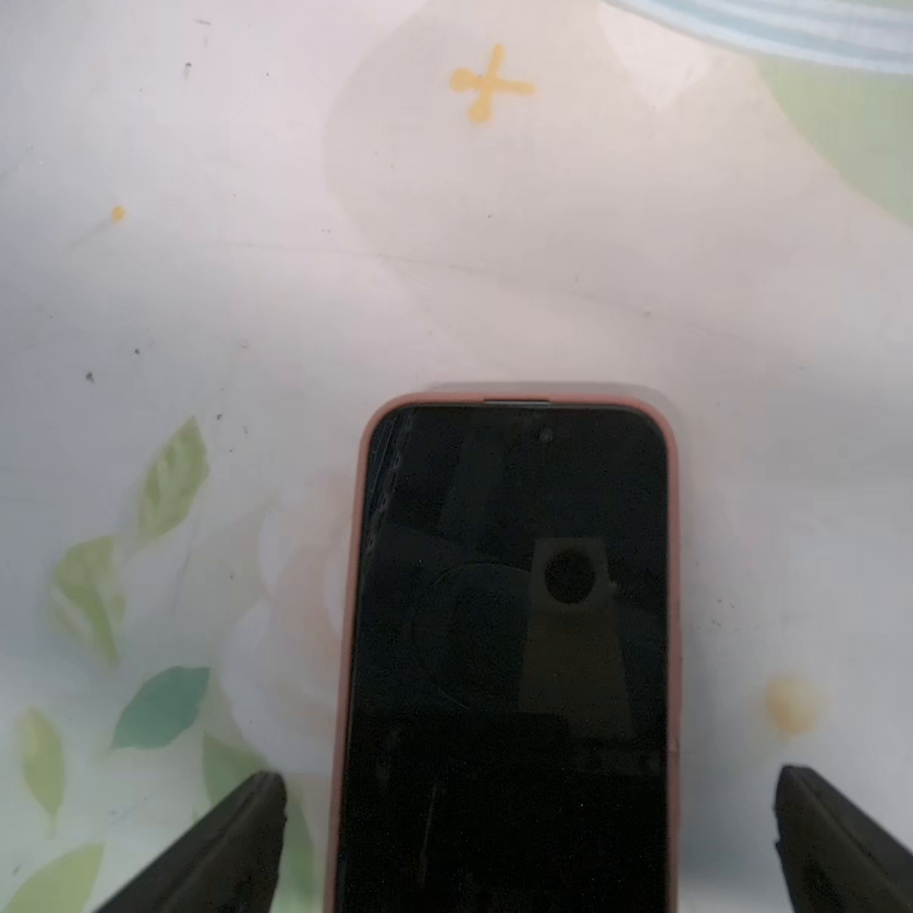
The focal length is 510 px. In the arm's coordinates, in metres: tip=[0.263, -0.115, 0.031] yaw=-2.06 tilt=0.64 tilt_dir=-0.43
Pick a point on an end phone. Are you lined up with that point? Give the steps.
End phone: pixel (511, 633)
Spot straight below the gripper: (532, 748)
Gap right in the image ~ -0.004 m
Gap up in the image ~ 0.023 m
Image right, in the arm's axes = (cos(yaw), sin(yaw)) = (cos(-2.06), sin(-2.06)) = (-0.470, -0.883)
Image up, in the arm's axes = (-sin(yaw), cos(yaw)) = (0.883, -0.470)
Move = gap right * image right + gap up * image up = -0.004 * (-0.470, -0.883) + 0.023 * (0.883, -0.470) = (0.022, -0.007) m
Target = tip + move = (0.263, -0.115) + (0.022, -0.007) = (0.285, -0.122) m
Distance to move = sqrt(0.022**2 + (-0.007)**2) = 0.023 m
Lined up (within 0.02 m)? 0.023 >= 0.02, so no
